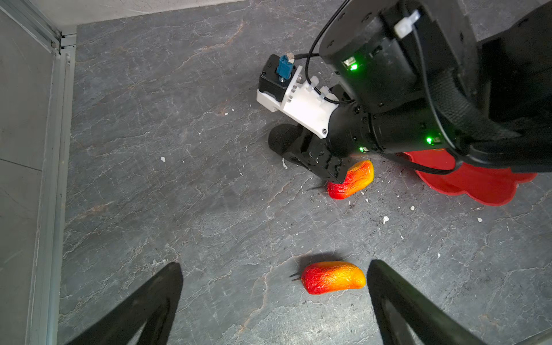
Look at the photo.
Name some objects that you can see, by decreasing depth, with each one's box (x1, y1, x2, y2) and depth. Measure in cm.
- red and yellow mango: [327, 160, 374, 200]; 30.3 cm
- red and yellow mango: [301, 261, 366, 295]; 26.0 cm

